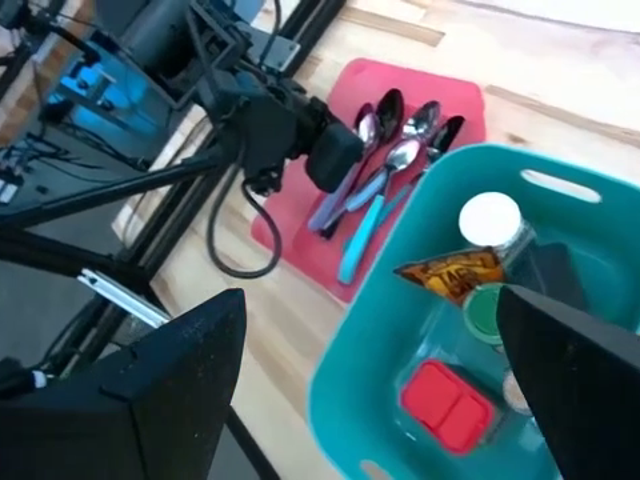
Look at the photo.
Checking: how far is the red rectangular box at (446, 403) from my camera right now?
Options: 64.1 cm | 32.9 cm
Answer:
32.9 cm
What's the z-distance of the white round lid at (491, 219) from the camera?
Options: 20.4 cm | 32.9 cm | 52.9 cm | 85.3 cm
Answer:
32.9 cm
camera to the brown-and-orange snack packet at (452, 275) longer than camera to point (632, 383)?
Options: No | Yes
Answer:
Yes
Could you estimate how far point (111, 110) is from the camera?
Options: 269.2 cm | 64.5 cm | 550.3 cm | 131.7 cm
Answer:
269.2 cm
